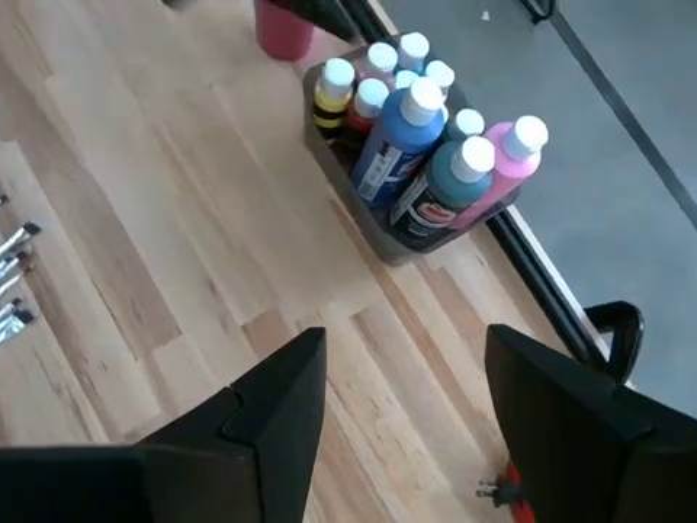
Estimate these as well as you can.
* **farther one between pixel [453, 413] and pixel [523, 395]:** Pixel [453, 413]
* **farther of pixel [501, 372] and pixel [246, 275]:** Pixel [246, 275]
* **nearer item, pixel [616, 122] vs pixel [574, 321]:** Pixel [574, 321]
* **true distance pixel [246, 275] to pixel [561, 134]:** 61.1 inches
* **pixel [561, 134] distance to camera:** 65.0 inches
